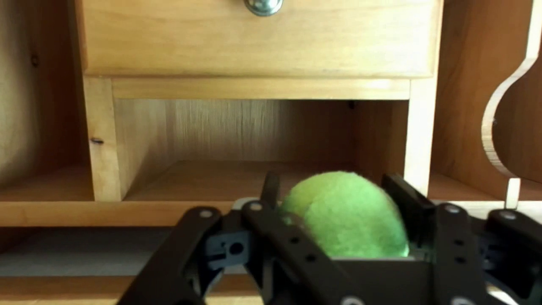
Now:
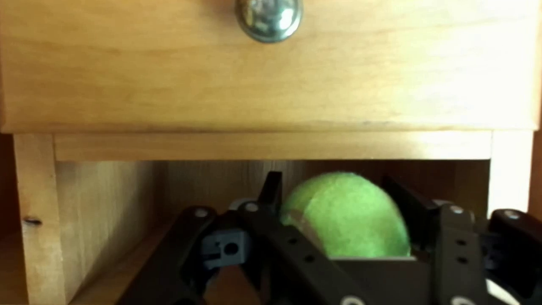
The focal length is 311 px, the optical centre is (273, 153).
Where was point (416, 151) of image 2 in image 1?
[360, 93]
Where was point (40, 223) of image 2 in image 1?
[102, 142]
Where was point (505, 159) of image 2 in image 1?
[419, 99]
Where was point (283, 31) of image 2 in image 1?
[272, 8]
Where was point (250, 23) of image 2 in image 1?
[251, 3]
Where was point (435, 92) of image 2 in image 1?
[369, 50]
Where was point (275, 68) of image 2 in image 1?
[267, 33]
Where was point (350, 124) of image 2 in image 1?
[315, 71]
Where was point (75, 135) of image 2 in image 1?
[127, 80]
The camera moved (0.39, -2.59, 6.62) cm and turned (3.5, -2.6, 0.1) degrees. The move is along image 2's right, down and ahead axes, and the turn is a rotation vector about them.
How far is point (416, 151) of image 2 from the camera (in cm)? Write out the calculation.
Match in image 1: (360, 93)
Lens distortion: small
Without the rotation = (360, 93) rotated by (-3.5, 2.6, -0.1) degrees = (374, 112)
Disparity in x = 374 - 416 = -42 px
Pixels from centre = 374 - 273 = 101 px
Depth = (focal length * move right - pixels from centre * move ahead) / disparity = (311 * 0.39 - 101 * 6.62) / (-42) = (121.29 - 668.62) / (-42) = -547.33 / (-42) = 13.0 cm
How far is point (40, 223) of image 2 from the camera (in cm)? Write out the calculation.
Match in image 1: (102, 142)
Lens distortion: small
Without the rotation = (102, 142) rotated by (-3.5, 2.6, -0.1) degrees = (120, 161)
Disparity in x = 120 - 40 = 80 px
Pixels from centre = 120 - 273 = -153 px
Depth = (focal length * move right - pixels from centre * move ahead) / disparity = (311 * 0.39 - (-153) * 6.62) / 80 = (121.29 - (-1012.86)) / 80 = 1134.15 / 80 = 14.2 cm
